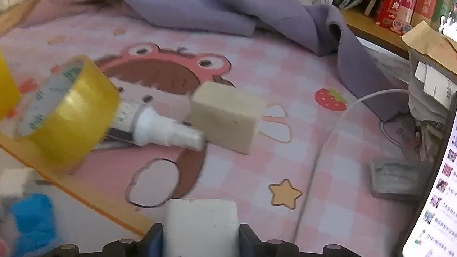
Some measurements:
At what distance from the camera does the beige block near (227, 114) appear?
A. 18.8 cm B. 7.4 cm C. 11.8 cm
A
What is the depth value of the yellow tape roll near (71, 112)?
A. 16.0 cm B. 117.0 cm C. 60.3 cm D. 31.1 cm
A
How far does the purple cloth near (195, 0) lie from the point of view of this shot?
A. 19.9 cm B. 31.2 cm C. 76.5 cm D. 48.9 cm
B
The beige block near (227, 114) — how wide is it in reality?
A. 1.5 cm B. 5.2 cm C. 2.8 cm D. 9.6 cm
B
